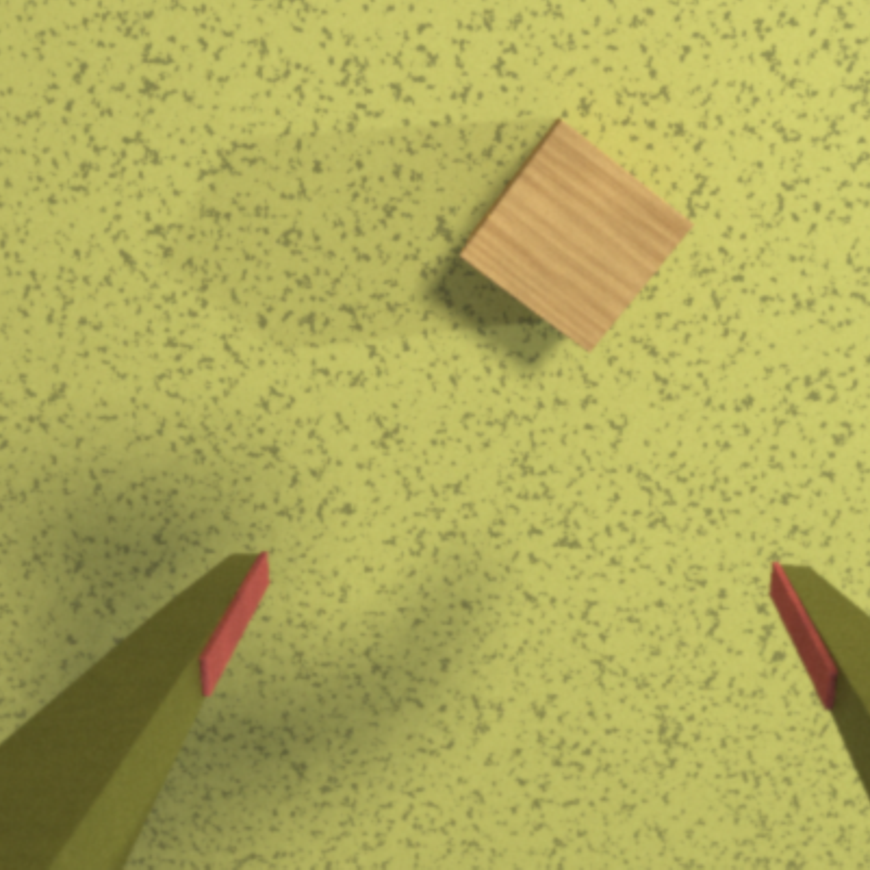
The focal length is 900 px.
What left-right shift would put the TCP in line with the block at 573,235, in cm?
1.3cm right
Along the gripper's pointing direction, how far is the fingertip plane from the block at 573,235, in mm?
~106mm
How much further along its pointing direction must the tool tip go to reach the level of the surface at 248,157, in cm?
~15.1cm
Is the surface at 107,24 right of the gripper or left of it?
left
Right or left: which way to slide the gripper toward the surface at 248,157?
left
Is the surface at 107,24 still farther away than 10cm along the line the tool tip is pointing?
yes
